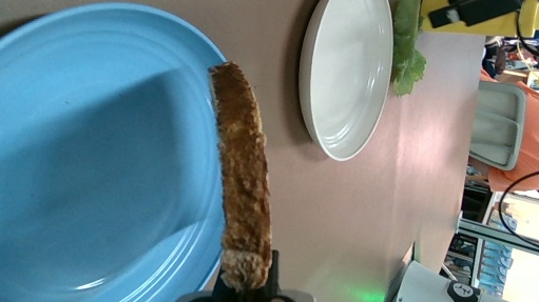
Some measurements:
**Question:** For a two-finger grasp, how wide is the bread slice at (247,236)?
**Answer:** 14 millimeters

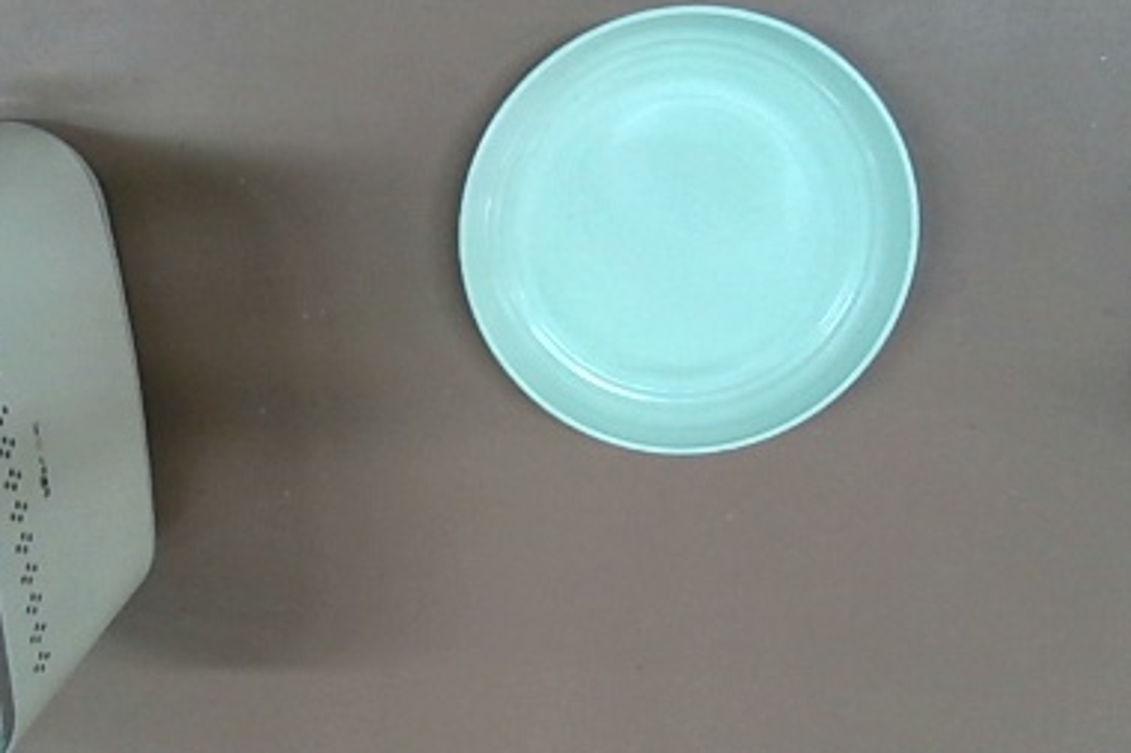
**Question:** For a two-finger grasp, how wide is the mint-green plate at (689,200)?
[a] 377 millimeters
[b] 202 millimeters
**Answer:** b

